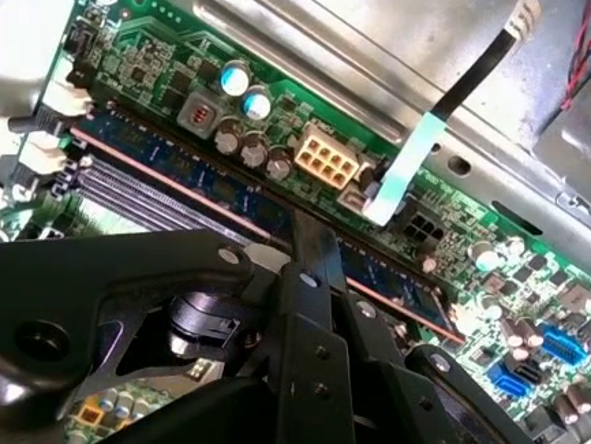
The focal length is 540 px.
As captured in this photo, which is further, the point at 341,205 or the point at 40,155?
the point at 341,205

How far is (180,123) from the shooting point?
0.547 ft

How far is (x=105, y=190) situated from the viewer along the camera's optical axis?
0.177 metres

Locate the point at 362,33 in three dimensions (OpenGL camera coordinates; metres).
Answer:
(0.021, 0.060, -0.178)

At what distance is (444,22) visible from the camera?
17.8cm

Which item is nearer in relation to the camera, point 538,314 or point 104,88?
point 104,88

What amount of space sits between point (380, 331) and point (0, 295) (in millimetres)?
78

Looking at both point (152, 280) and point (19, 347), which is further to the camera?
point (152, 280)

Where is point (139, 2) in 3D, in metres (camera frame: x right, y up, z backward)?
(-0.045, 0.063, -0.158)

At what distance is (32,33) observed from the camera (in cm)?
17.0

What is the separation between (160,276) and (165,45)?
0.095 m

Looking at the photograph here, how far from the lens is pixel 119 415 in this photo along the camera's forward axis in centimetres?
22.4

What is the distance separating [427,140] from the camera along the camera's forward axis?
0.166 metres

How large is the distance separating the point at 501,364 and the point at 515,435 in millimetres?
129

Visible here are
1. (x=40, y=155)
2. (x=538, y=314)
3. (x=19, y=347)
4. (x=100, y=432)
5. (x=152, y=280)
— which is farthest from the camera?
(x=100, y=432)

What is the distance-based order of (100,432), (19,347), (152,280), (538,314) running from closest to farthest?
(19,347), (152,280), (538,314), (100,432)

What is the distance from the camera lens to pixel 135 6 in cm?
15.8

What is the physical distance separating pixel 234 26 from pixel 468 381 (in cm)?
12.1

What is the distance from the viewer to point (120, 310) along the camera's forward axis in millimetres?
87

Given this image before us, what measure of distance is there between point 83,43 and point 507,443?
151mm

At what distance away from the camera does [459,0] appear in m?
0.175

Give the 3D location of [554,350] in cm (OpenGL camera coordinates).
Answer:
(10.5, -5.2, -21.7)

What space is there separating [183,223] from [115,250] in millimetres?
71
